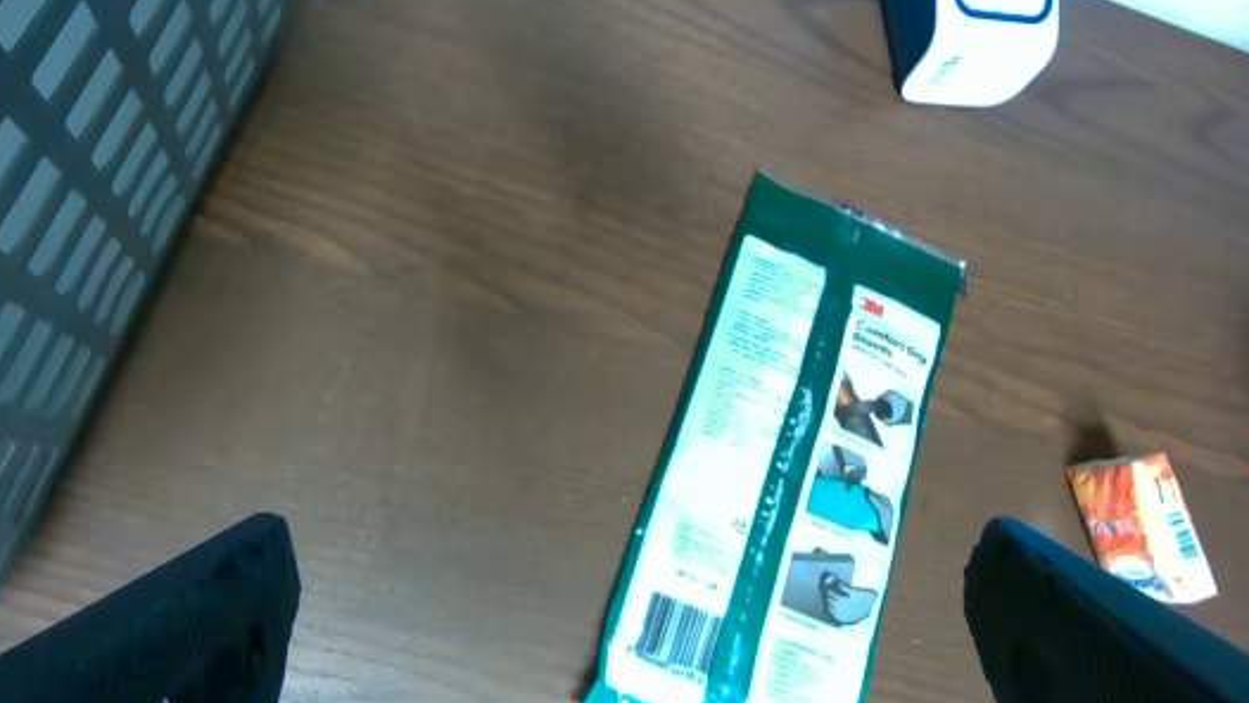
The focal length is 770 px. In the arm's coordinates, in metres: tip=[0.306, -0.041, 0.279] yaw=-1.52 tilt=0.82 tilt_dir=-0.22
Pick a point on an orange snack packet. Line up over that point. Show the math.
Orange snack packet: pixel (1126, 488)
Spot straight below the gripper: (453, 550)
Error right in the image ~ 0.351 m
Error up in the image ~ 0.034 m
Image right, in the arm's axes = (cos(yaw), sin(yaw)) = (cos(-1.52), sin(-1.52)) = (0.051, -0.999)
Image up, in the arm's axes = (-sin(yaw), cos(yaw)) = (0.999, 0.051)
Move = error right * image right + error up * image up = 0.351 * (0.051, -0.999) + 0.034 * (0.999, 0.051) = (0.052, -0.349) m
Target = tip + move = (0.306, -0.041) + (0.052, -0.349) = (0.358, -0.390) m
Distance to move = sqrt(0.052**2 + (-0.349)**2) = 0.353 m
Lined up before moving (within 0.02 m)? 0.353 >= 0.02, so no
